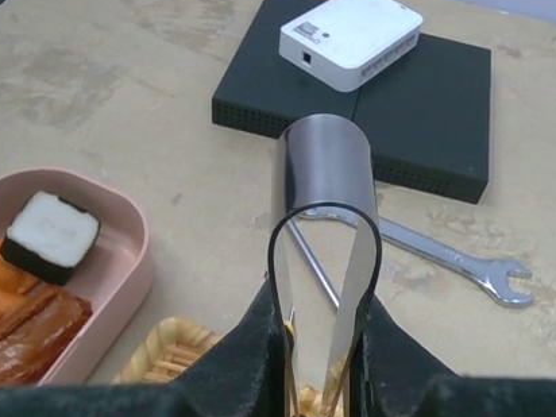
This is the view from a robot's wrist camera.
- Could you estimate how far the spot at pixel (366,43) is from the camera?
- 43.4 centimeters
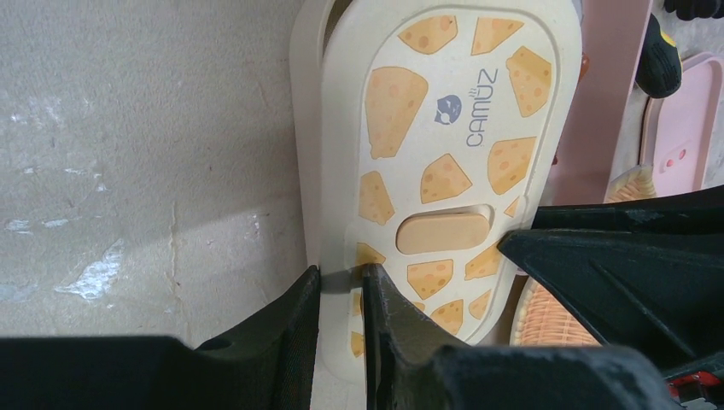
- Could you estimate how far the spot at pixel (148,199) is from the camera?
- 15.3 centimeters
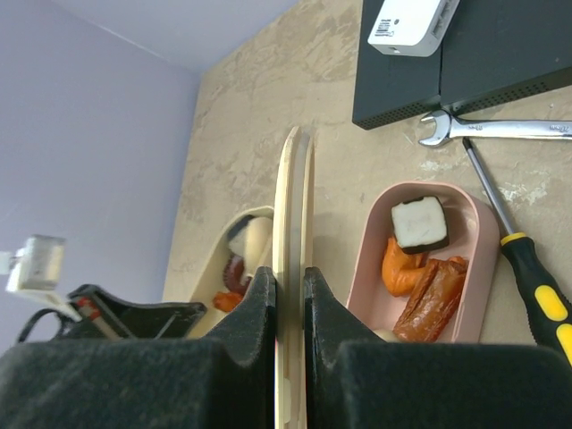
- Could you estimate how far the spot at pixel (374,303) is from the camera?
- 33.7 centimeters
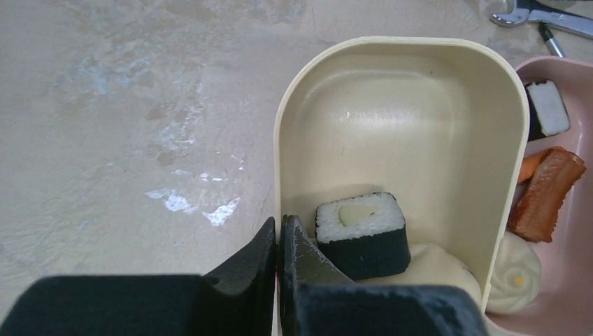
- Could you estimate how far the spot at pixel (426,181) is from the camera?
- 16.5 centimeters
